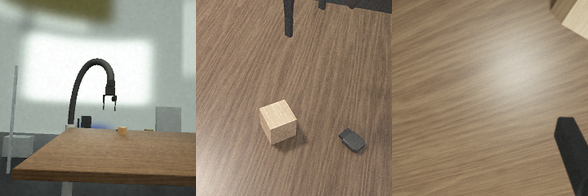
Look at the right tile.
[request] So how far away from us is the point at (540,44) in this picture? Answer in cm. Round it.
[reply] roughly 25cm
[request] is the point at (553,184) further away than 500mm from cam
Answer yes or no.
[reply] no
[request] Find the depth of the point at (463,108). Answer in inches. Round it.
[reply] roughly 12in
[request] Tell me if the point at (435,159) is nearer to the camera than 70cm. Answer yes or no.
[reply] yes
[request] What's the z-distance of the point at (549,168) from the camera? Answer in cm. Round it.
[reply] roughly 35cm
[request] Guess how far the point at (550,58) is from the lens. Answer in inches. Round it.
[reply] roughly 10in
